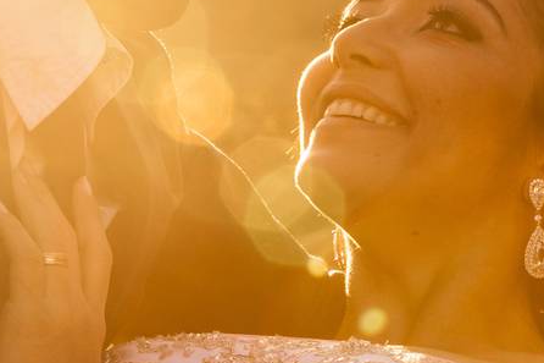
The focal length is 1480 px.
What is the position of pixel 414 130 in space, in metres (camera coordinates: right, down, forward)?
(0.36, -0.13, 3.73)

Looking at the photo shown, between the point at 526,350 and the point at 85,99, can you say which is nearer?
the point at 85,99

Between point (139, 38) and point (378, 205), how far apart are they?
0.76 meters

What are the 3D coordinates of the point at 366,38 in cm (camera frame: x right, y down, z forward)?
(24, -37, 382)

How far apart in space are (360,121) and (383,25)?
0.93 feet

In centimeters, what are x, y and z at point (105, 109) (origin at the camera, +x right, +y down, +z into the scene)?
(-38, -16, 335)

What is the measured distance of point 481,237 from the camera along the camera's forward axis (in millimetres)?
3918

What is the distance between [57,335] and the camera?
291 centimetres

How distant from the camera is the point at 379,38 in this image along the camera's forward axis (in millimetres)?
3818

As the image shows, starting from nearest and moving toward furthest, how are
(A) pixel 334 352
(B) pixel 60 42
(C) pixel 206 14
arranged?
(B) pixel 60 42 < (A) pixel 334 352 < (C) pixel 206 14

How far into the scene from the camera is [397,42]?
379 cm

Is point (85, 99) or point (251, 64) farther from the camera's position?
point (251, 64)

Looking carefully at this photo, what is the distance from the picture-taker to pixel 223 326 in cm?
403

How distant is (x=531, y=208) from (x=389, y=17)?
643mm

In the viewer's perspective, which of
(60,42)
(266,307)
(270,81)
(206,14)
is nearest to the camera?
(60,42)

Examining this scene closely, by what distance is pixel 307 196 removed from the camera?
149 inches

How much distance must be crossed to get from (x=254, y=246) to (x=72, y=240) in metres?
1.23

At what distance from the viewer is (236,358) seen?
3.49 meters

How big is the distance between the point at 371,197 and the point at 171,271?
1.87ft

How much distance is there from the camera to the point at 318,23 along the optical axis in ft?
99.6

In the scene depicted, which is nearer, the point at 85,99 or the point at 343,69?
the point at 85,99

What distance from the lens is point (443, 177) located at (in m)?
3.77

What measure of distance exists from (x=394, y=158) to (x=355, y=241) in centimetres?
34
